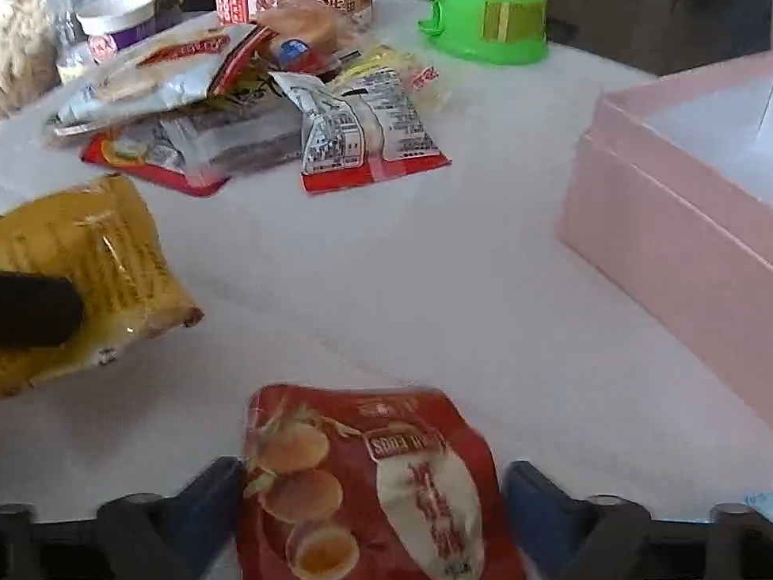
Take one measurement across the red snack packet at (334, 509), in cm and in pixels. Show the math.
Real size ≈ 5.6 cm
Opposite edges: (241, 509), (504, 509)
Apparent size = 504 - 241 = 263 px
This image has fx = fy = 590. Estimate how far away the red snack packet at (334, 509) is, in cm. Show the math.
Depth = focal length × real size / apparent size = 590 × 5.6 / 263 = 12.6 cm
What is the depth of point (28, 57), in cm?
54.3
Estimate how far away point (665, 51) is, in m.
1.824
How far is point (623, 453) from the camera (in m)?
0.172
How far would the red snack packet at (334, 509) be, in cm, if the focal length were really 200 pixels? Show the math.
Depth = focal length × real size / apparent size = 200 × 5.6 / 263 = 4.3 cm
